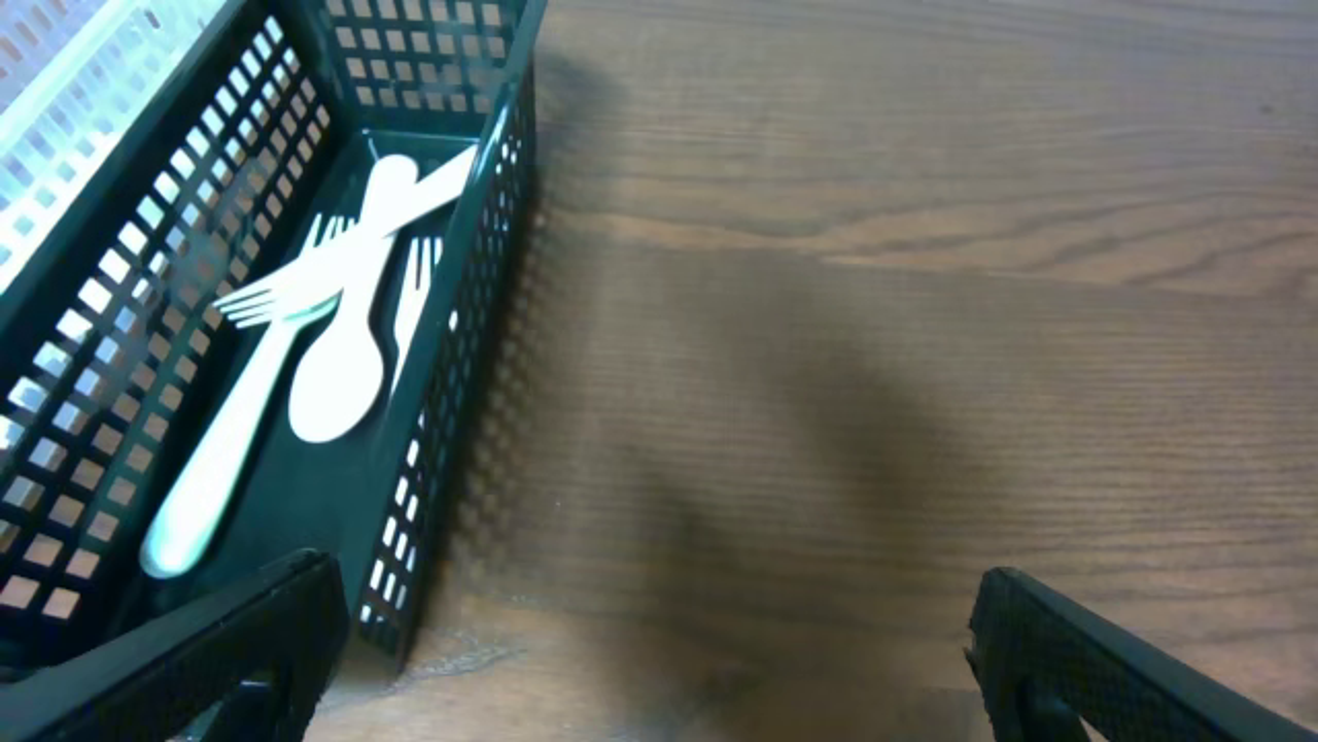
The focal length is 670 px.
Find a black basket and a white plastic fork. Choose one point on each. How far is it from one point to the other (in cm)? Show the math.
Black basket: at (318, 85), depth ≈ 32.2 cm
White plastic fork: at (186, 522), depth ≈ 22.8 cm
Offset across the image ≈ 19.0 cm
Depth offset = 32.2 - 22.8 = 9.4 cm
Total distance = √(offset across the image² + depth offset²) = √(19.0² + 9.4²) = 21.2 cm
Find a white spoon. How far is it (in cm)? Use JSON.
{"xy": [340, 367], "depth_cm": 26.4}
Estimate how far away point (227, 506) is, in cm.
23.9
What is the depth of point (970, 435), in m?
0.27
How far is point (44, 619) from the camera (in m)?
0.20
